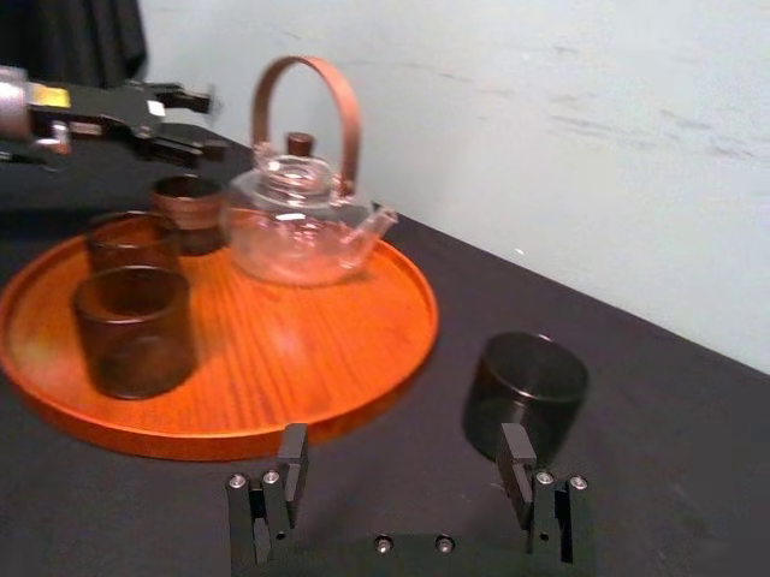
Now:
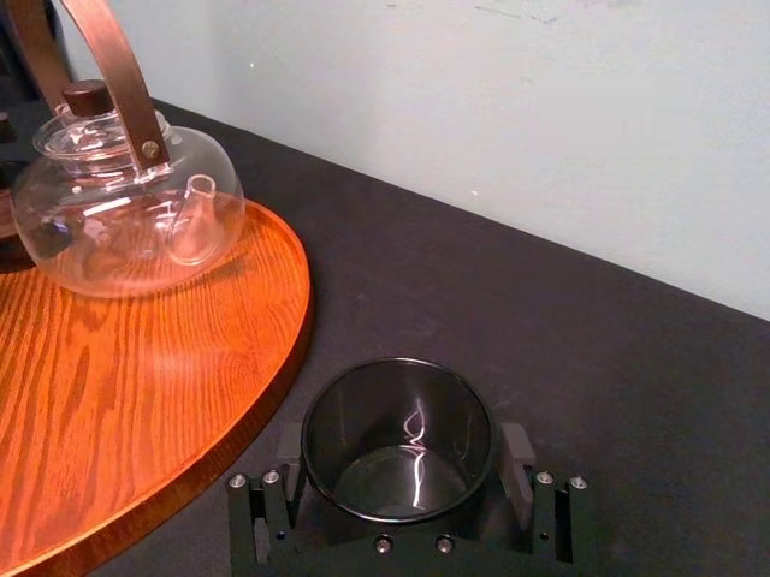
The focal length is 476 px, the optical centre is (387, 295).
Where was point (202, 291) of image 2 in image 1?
[346, 288]
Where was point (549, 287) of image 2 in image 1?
[581, 317]
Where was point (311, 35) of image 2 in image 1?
[409, 123]
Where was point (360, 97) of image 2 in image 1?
[440, 172]
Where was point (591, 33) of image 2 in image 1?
[622, 160]
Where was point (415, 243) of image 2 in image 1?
[484, 279]
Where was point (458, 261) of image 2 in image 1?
[517, 294]
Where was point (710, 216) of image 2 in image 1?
[686, 282]
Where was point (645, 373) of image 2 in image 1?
[651, 370]
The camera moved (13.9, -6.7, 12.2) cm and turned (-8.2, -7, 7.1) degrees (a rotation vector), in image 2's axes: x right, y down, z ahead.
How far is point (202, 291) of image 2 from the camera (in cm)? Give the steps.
In image 1: (346, 288)
Lens distortion: small
Corrected for the turn = (346, 288) rotated by (8.2, 7, -7.1) degrees = (399, 221)
Shift in x = 399 - 202 = 197 px
Pixels from centre = 399 - 387 = 12 px
Depth = (focal length * move right - pixels from centre * move ahead) / shift = (476 * 13.9 - 12 * 12.2) / 197 = (6616.4 - 146.4) / 197 = 6470 / 197 = 32.8 cm
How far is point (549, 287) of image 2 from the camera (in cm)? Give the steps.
In image 1: (581, 317)
Lens distortion: small
Corrected for the turn = (581, 317) rotated by (8.2, 7, -7.1) degrees = (651, 218)
Shift in x = 651 - 549 = 102 px
Pixels from centre = 651 - 387 = 264 px
Depth = (focal length * move right - pixels from centre * move ahead) / shift = (476 * 13.9 - 264 * 12.2) / 102 = (6616.4 - 3220.8) / 102 = 3395.6 / 102 = 33.3 cm
